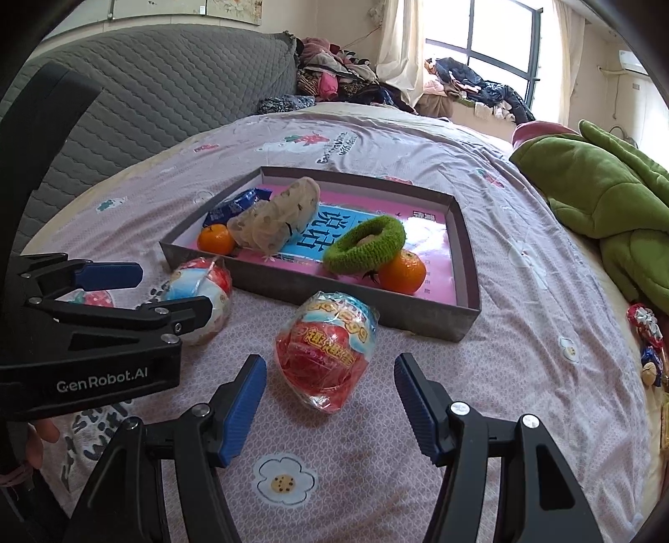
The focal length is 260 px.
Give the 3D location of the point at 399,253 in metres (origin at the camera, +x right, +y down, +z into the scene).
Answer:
(0.053, -0.031, 0.196)

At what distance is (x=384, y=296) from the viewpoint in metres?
0.18

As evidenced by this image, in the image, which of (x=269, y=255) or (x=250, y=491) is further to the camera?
(x=269, y=255)

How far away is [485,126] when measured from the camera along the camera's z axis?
1892 mm

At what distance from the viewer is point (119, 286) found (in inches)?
5.44

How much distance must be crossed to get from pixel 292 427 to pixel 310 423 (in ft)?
0.04

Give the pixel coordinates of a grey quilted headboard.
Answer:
(146, 109)

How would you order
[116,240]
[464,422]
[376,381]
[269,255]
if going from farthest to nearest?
[116,240] → [269,255] → [376,381] → [464,422]

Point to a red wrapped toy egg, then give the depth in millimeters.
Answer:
(326,347), 125 millimeters

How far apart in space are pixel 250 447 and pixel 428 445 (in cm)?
10.4

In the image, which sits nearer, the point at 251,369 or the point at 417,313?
the point at 251,369

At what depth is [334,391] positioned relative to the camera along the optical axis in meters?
0.12

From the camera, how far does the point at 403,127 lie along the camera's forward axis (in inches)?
27.50

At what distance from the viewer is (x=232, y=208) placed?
0.26 meters

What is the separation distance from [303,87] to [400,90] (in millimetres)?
898

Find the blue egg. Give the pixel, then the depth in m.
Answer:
(217, 295), 0.161 m

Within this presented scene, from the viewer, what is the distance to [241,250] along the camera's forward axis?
25.3 centimetres

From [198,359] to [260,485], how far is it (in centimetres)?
9.6

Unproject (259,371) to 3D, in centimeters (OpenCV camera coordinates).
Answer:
(-3.3, 3.6, 11.0)

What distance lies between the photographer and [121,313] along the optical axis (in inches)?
2.98
